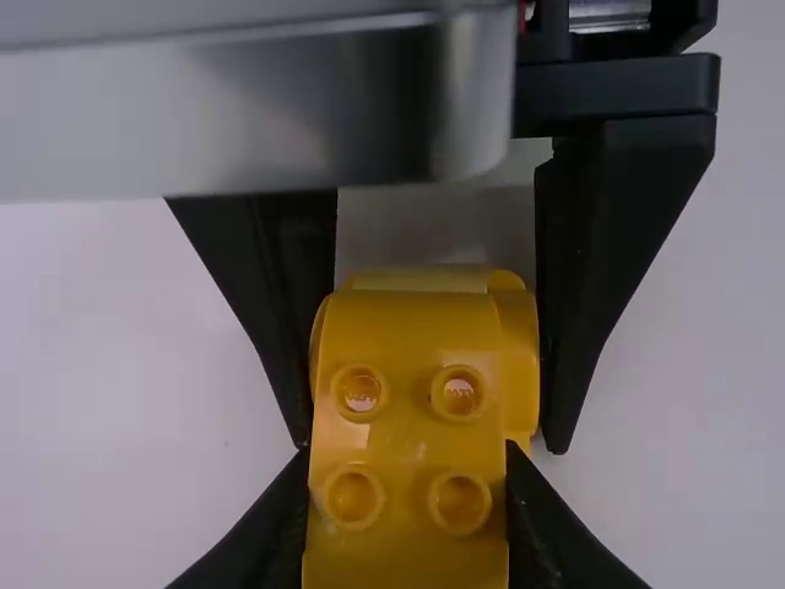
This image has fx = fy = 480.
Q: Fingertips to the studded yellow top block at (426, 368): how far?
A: About 1.1 inches.
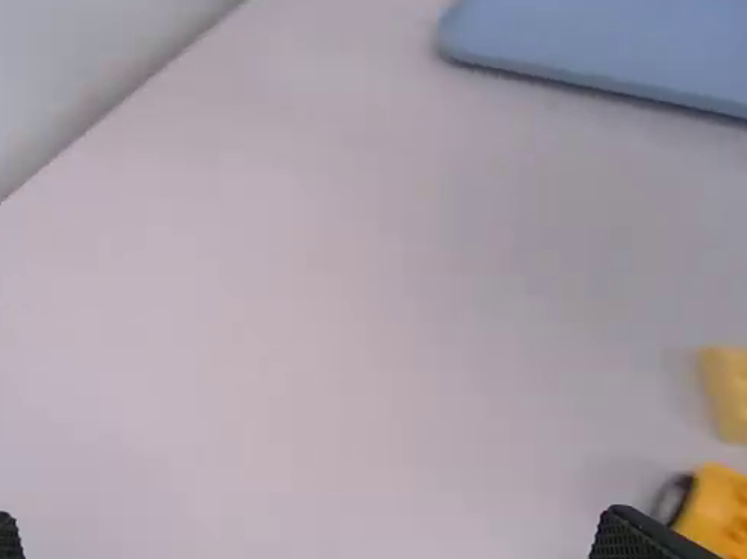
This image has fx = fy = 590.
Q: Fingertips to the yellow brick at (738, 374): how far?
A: About 9.6 inches.
